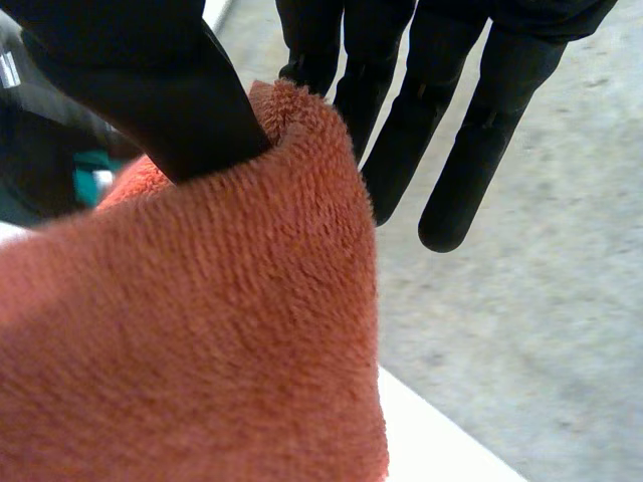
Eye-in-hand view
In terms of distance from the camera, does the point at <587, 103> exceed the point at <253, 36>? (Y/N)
N
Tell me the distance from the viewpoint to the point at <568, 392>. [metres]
0.588
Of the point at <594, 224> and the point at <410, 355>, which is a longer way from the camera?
point at <410, 355>
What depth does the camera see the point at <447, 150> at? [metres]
0.682
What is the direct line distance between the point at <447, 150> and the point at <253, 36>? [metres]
0.509
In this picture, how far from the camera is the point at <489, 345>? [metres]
0.637
